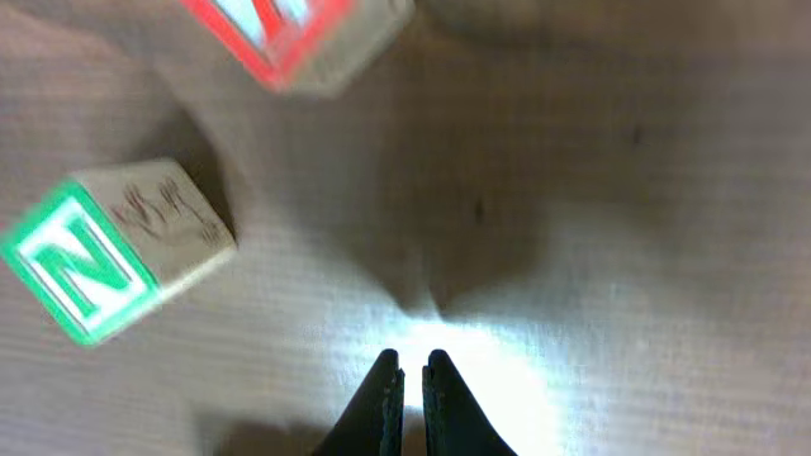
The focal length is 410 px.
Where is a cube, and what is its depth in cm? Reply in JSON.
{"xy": [122, 238], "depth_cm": 8.3}
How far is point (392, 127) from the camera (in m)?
0.098
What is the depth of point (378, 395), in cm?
7.3
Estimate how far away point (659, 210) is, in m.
0.093
